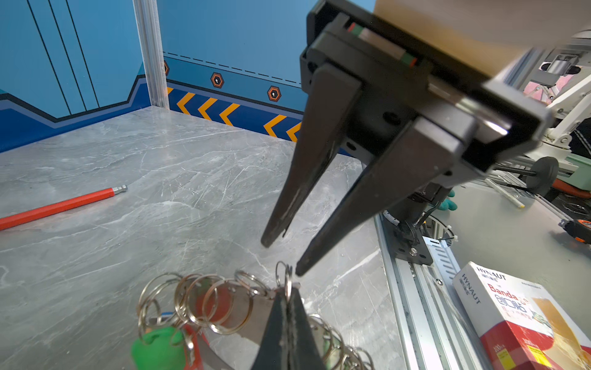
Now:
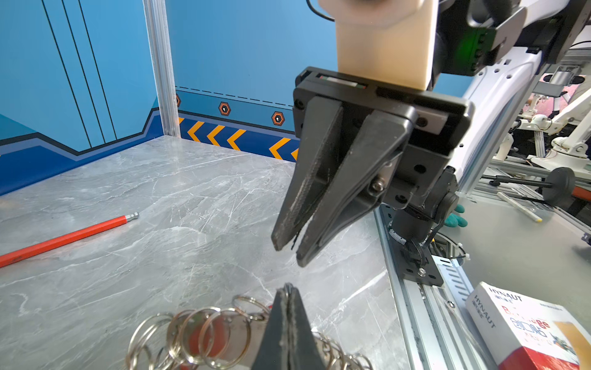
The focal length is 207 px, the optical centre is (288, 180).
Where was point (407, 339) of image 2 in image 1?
[397, 314]
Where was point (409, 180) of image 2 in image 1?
moved
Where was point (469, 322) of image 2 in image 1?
[455, 298]
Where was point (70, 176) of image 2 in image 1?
[48, 144]
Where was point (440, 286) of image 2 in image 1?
[429, 265]
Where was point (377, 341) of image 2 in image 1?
[369, 315]
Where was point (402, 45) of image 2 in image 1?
out of view
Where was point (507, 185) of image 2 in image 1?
[495, 172]
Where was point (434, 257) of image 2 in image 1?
[424, 238]
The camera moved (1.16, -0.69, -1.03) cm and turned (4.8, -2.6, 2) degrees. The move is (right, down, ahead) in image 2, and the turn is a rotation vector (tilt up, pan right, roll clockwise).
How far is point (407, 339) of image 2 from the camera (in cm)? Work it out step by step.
In image 1: (397, 314)
Lens distortion: small, but non-square pixels can throw off triangulation
Estimated depth ~ 25.9 cm
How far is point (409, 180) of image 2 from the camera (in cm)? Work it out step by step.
In image 1: it moved, so can't triangulate
Estimated depth ~ 13.4 cm
